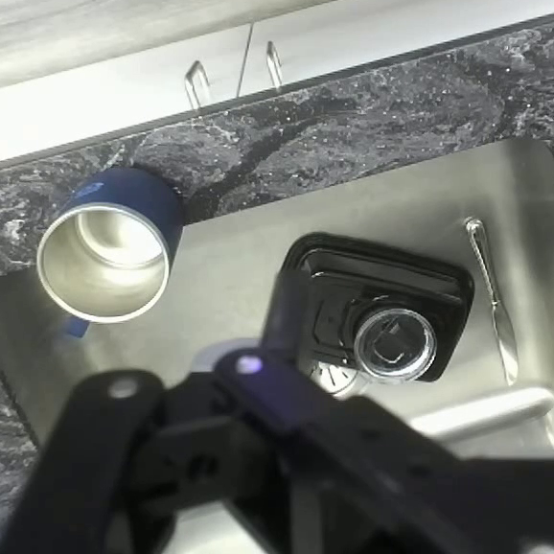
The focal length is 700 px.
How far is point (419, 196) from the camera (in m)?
0.754
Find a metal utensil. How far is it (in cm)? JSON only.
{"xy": [505, 336], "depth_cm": 83.1}
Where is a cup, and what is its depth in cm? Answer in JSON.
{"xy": [109, 243], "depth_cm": 56.9}
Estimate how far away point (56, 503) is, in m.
0.084
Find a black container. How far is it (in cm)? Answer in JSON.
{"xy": [369, 277], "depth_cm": 73.8}
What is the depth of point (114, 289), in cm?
53.6
